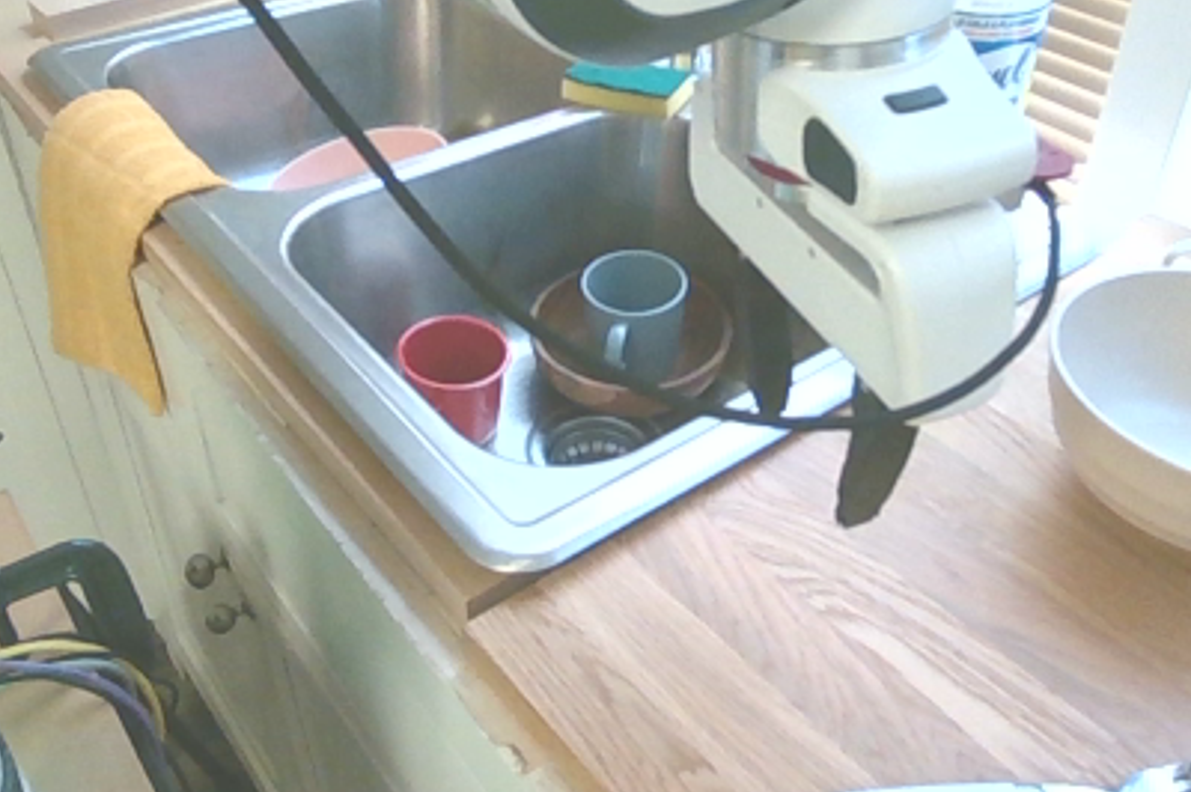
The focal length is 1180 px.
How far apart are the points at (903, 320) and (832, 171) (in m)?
0.06
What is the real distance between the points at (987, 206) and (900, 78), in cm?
5.2
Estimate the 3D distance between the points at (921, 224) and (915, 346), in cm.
4.1
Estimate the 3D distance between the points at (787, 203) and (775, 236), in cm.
2.0
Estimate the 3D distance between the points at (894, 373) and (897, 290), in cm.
3.9
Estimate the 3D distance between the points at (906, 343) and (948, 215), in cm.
4.5
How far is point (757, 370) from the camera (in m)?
0.56
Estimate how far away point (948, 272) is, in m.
0.39
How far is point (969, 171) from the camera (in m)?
0.38
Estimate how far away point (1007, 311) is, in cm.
39.8
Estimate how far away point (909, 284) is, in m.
0.38
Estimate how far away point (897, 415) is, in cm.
46.6
